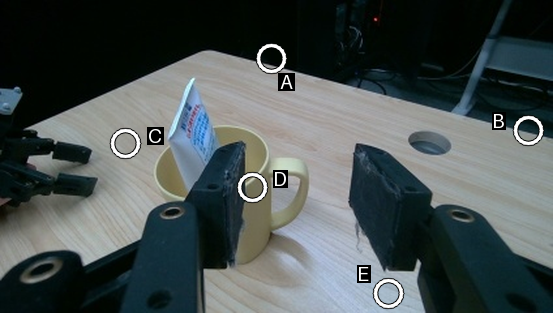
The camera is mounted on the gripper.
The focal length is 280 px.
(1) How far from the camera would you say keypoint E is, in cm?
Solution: 22.6 centimetres
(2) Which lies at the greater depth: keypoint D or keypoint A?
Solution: keypoint A
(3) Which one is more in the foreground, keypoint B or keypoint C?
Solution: keypoint C
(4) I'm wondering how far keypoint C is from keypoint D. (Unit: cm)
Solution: 30.2 centimetres
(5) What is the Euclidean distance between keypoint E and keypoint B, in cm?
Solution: 163.9 centimetres
